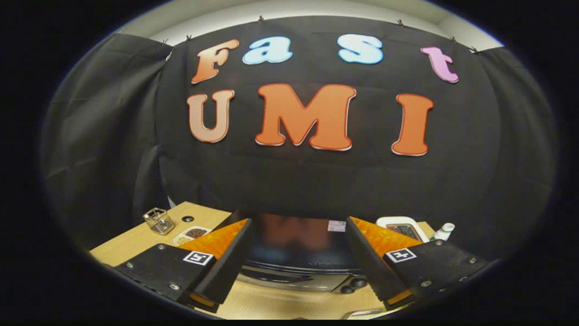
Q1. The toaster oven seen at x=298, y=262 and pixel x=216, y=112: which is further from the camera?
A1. pixel x=216, y=112

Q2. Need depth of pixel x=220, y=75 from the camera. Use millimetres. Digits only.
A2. 587

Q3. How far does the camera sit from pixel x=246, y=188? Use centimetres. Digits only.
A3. 68.8

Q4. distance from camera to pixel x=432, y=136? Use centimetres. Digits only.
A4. 46.3

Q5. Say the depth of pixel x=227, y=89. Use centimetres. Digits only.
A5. 59.7

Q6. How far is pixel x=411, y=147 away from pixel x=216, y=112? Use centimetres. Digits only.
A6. 72.2

